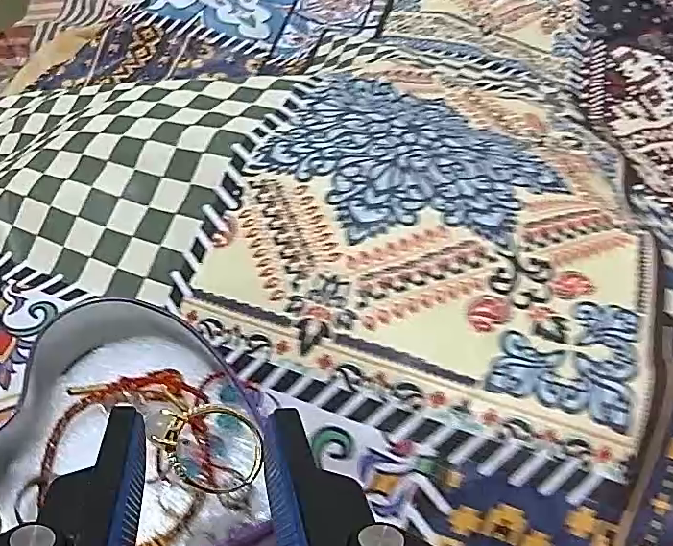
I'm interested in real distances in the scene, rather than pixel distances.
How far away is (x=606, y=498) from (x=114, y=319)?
0.561 ft

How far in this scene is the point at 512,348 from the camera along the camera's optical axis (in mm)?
190

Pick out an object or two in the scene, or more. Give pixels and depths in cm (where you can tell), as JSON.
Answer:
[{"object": "patchwork bedspread", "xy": [407, 186], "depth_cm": 23.0}, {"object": "red cord bracelet", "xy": [138, 388]}, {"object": "purple-walled tin", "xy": [54, 370], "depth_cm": 17.6}, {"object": "gold ring", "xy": [215, 460]}]

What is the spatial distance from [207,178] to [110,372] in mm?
97

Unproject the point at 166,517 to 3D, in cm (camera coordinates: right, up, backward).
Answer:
(-4.6, -7.0, -15.4)

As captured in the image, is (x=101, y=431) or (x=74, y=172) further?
(x=74, y=172)

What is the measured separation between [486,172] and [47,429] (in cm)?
19.2

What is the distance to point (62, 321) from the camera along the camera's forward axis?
18.1cm

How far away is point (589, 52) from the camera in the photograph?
460mm

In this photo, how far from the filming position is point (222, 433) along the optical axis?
170 millimetres

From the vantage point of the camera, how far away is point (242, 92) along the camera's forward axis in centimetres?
28.2

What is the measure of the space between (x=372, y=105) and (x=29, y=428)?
0.201m

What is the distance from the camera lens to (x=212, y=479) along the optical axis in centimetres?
16.2

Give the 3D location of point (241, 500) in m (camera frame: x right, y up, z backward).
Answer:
(-0.025, -0.064, -0.158)

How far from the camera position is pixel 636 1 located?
467 millimetres

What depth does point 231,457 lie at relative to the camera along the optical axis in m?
0.166

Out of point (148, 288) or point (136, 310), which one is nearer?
point (136, 310)

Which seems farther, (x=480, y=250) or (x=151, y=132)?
(x=151, y=132)
